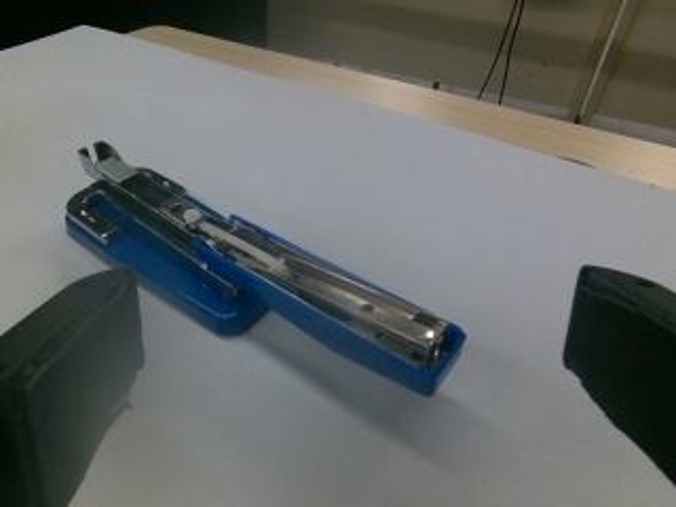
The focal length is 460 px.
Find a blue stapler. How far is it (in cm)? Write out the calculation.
Location: (212, 260)
Edges: (226, 334), (277, 236)
Size in the image = sqrt((277 - 226)^2 + (334 - 236)^2) = 110 px
Physical size: about 4.6 cm
Distance from the camera = focal length * physical size / size in the image = 460 * 4.6 / 110 = 19.2 cm
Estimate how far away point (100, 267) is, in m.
0.229
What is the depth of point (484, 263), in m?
0.224
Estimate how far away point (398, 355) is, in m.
0.146
